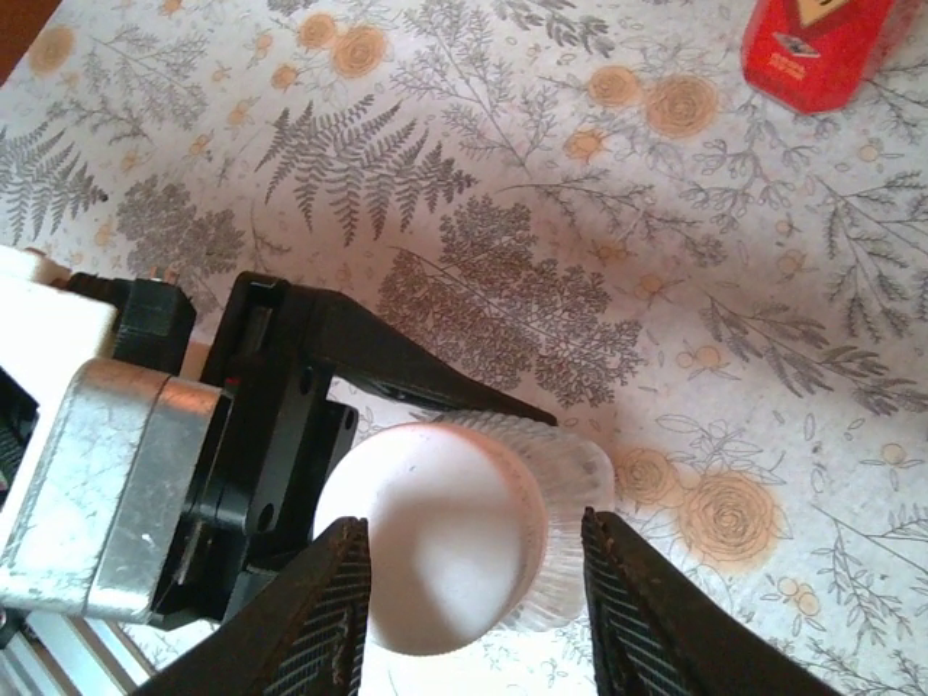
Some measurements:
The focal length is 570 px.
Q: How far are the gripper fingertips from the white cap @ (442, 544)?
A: 6 mm
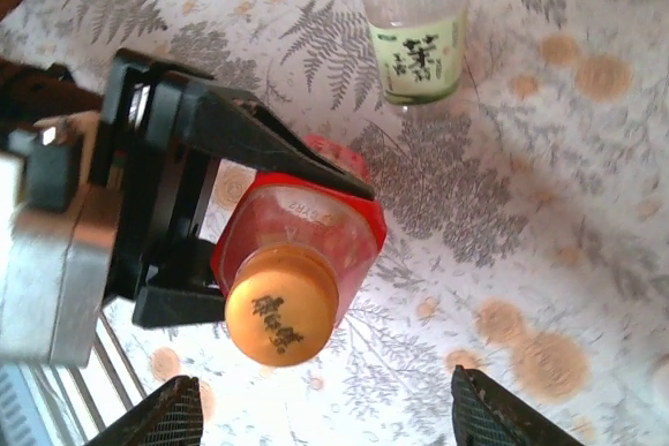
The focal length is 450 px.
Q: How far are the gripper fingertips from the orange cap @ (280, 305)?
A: 28 mm
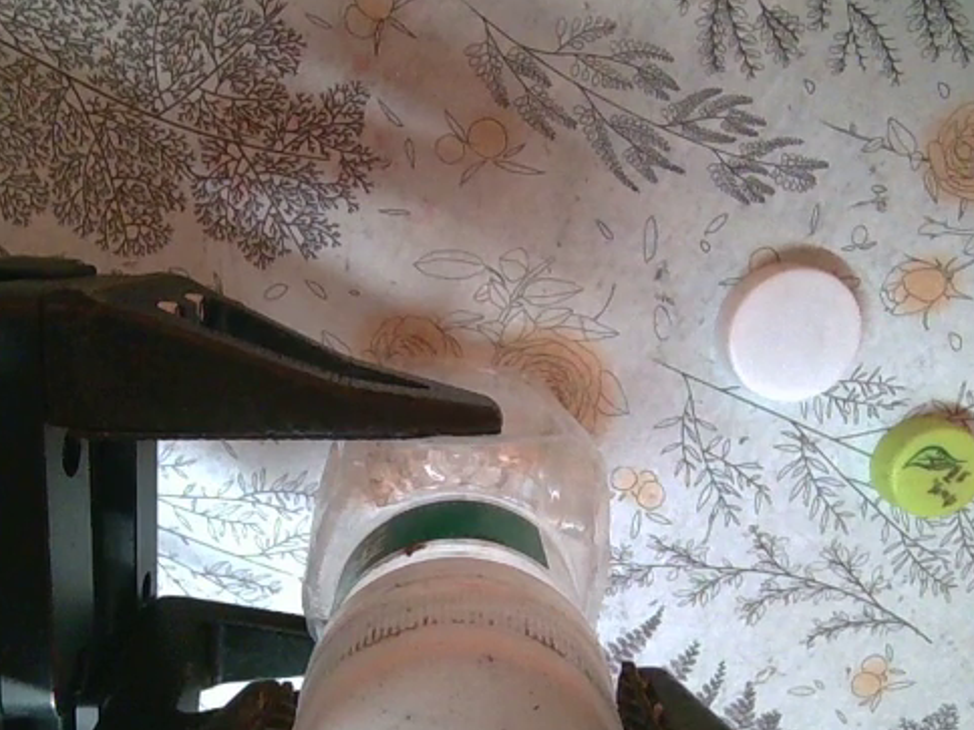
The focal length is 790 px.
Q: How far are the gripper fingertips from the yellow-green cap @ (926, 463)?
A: 201 mm
